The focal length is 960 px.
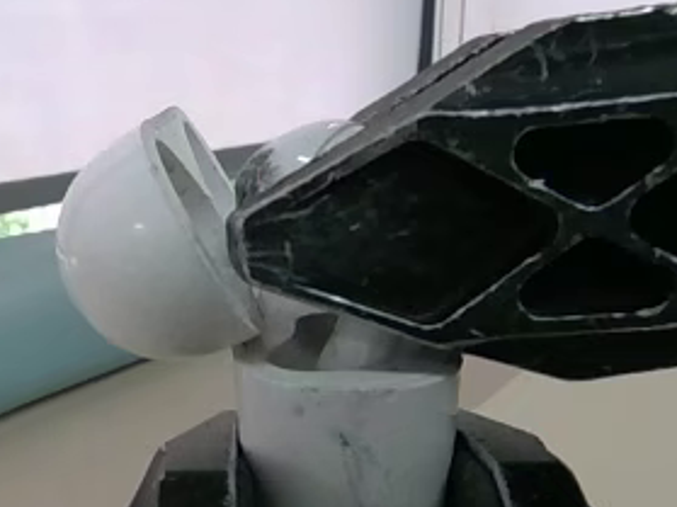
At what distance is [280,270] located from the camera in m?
0.076

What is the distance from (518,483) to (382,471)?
0.036 feet

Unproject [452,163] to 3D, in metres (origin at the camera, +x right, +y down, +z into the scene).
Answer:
(0.008, -0.006, 0.071)

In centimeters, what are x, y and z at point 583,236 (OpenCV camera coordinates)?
(1.8, -0.1, 7.2)

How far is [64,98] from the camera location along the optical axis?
0.912m

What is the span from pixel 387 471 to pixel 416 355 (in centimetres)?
1.0

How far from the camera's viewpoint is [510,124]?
6.9 centimetres

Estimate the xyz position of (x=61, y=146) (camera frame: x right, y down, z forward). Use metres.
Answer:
(-0.266, -0.101, 0.912)

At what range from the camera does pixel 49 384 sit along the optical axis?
46.2 centimetres

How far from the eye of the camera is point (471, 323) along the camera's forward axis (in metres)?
0.075

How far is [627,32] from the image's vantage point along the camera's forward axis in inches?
2.82

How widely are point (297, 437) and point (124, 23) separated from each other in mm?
941

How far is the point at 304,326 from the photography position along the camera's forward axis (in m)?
0.079

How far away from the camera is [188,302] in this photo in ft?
0.251

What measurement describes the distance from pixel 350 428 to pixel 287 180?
2.0cm

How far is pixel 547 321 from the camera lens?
7.4 centimetres
